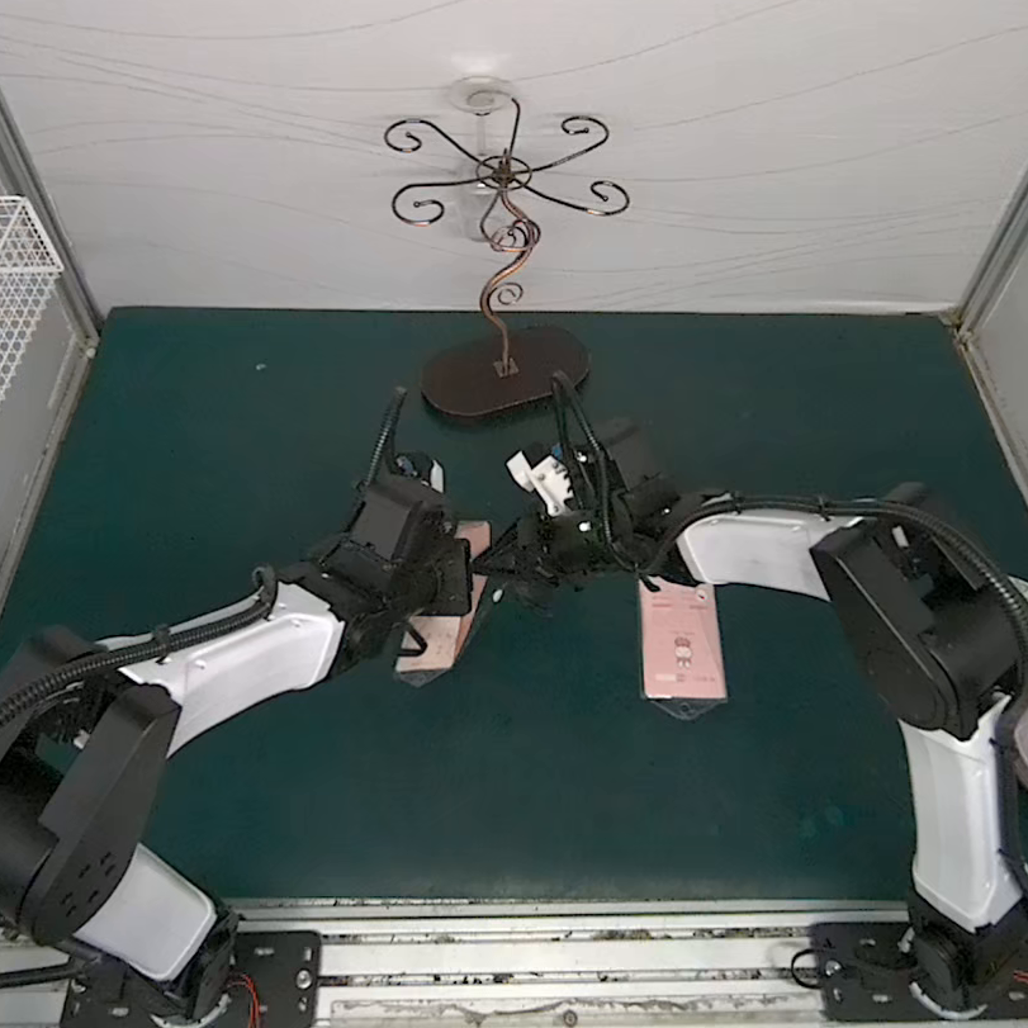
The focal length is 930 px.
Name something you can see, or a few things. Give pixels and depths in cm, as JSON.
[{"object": "brown metal hook stand", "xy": [492, 377], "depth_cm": 115.9}]
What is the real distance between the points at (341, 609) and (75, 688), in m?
0.189
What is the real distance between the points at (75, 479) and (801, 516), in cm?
86.2
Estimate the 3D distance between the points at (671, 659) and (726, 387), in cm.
39.2
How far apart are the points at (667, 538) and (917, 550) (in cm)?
19.6
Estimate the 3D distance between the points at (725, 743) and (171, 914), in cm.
52.5
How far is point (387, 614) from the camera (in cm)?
69.0
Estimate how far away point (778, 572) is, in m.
0.644
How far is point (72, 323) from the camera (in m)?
1.237
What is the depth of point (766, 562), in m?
0.658
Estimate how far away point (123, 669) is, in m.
0.487
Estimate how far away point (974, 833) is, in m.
0.606
